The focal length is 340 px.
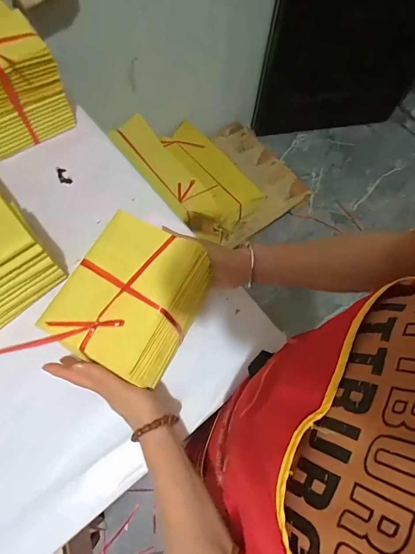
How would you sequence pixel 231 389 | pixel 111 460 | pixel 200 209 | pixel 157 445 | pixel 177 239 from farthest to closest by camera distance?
pixel 200 209 → pixel 231 389 → pixel 111 460 → pixel 177 239 → pixel 157 445

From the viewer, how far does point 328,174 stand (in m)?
1.834

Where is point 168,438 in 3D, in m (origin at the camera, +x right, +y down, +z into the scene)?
(-0.039, 0.164, 0.345)

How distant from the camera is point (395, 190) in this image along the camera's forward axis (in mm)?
1818

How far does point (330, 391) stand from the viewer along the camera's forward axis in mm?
219

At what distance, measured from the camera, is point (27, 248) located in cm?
41.9

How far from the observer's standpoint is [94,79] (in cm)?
174.7

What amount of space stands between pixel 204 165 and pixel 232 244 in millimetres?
359

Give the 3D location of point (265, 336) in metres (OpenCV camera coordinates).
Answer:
(0.084, 0.087, 0.495)

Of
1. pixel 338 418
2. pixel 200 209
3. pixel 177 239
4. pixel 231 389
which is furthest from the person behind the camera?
pixel 200 209

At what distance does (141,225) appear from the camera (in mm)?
399

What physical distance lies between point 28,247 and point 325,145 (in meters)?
1.901

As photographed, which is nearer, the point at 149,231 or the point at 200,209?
the point at 149,231

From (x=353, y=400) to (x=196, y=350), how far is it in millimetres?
299

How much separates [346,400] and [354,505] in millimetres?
57

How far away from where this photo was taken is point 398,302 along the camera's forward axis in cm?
22.5

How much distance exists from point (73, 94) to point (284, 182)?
130.4 centimetres

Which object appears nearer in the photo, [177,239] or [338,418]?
[338,418]

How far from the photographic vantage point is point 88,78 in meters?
1.793

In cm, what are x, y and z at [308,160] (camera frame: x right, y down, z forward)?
(58.7, -67.4, 196.6)

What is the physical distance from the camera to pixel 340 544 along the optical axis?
0.159m

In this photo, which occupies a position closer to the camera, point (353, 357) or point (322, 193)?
point (353, 357)

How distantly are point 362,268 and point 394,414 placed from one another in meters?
0.241
